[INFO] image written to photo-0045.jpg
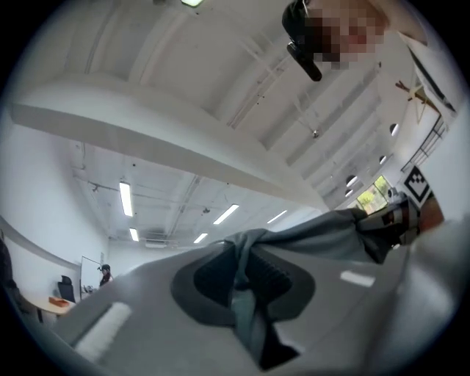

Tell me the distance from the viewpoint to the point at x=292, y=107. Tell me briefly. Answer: Close to 227 cm.
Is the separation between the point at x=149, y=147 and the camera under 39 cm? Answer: no
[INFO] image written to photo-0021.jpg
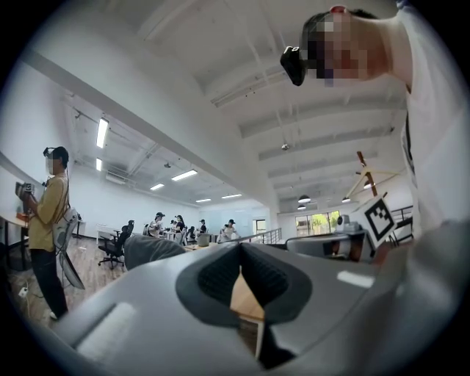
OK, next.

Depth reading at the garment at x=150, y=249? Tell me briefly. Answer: Roughly 46 cm from the viewpoint.
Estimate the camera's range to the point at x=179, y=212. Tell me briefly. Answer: Somewhere near 646 cm.
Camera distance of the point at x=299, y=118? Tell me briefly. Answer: Depth: 235 cm.
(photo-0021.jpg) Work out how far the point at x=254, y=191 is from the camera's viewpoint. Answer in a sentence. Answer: I'd say 357 cm.
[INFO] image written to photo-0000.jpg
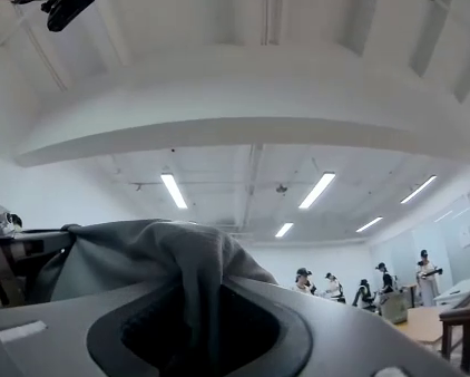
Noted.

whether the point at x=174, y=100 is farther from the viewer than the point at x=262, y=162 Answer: no
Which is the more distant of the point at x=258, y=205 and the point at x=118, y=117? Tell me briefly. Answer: The point at x=258, y=205, by depth.
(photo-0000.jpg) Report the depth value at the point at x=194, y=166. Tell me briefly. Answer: Depth: 341 cm.
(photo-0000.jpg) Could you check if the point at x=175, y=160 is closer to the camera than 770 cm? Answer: yes
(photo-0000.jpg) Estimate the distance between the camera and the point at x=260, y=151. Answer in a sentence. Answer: The camera is 311 cm from the point at x=260, y=151.
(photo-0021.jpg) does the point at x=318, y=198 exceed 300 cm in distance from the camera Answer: yes
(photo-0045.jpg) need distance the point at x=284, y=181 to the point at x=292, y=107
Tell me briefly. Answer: Somewhere around 197 cm.
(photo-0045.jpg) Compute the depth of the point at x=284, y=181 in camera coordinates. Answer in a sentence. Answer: I'd estimate 214 cm.
